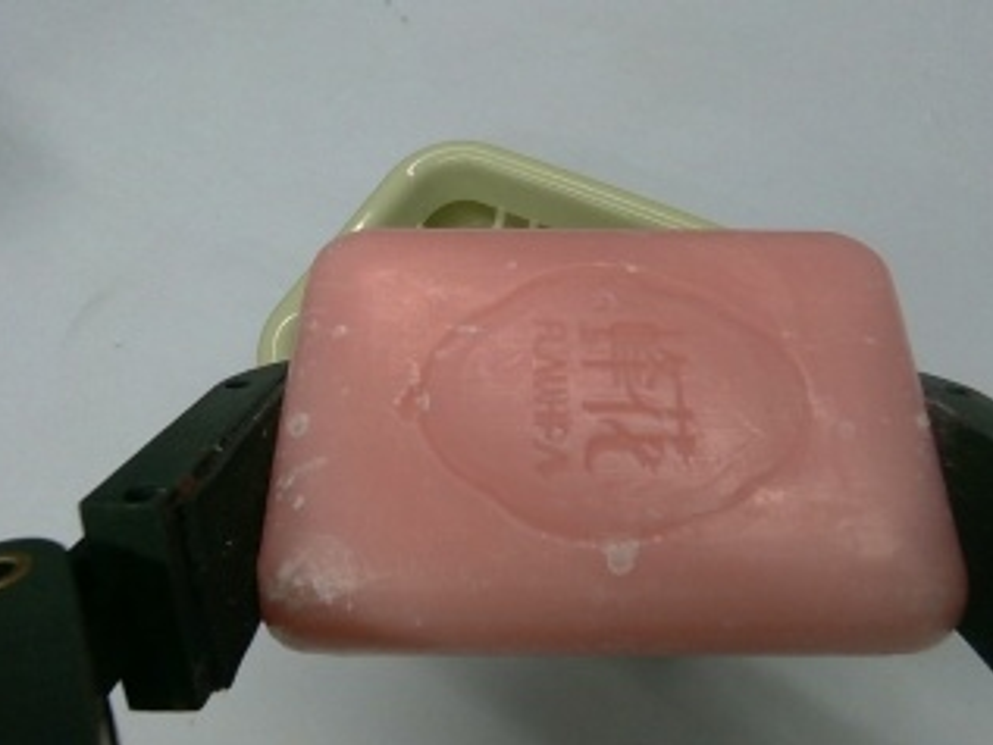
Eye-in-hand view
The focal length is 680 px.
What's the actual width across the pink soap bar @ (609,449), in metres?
0.049 metres.
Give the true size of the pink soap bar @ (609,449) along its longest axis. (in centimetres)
7.3 centimetres.
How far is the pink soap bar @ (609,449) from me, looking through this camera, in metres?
0.073 metres.
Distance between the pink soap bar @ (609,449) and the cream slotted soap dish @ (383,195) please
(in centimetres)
11.9 centimetres.
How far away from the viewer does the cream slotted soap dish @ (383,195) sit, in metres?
0.169 metres.
